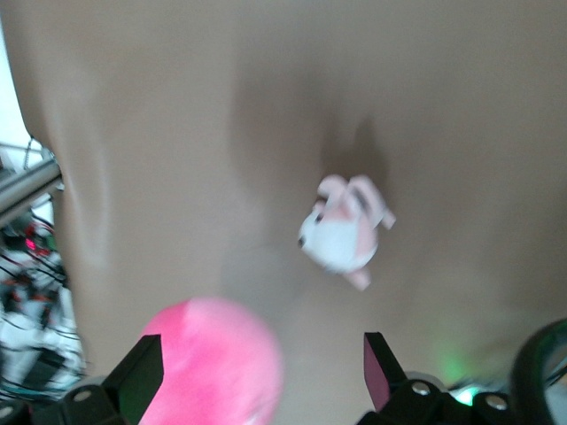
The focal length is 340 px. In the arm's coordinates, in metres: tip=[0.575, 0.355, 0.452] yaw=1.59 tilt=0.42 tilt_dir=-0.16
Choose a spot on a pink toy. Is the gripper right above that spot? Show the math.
Pink toy: pixel (339, 232)
Spot straight below the gripper: (297, 109)
Offset right in the image ≈ 0.066 m
Offset up in the image ≈ -0.135 m
Image right, in the arm's axes = (cos(yaw), sin(yaw)) = (cos(1.59), sin(1.59)) = (-0.019, 1.000)
Image up, in the arm's axes = (-sin(yaw), cos(yaw)) = (-1.000, -0.019)
Move = offset right * image right + offset up * image up = 0.066 * (-0.019, 1.000) + (-0.135) * (-1.000, -0.019) = (0.134, 0.069) m
New position = tip + move = (0.575, 0.355) + (0.134, 0.069) = (0.709, 0.424) m
Length of the move = sqrt(0.134^2 + 0.069^2) = 0.151 m
Lined up (within 0.02 m)? 0.151 >= 0.02, so no
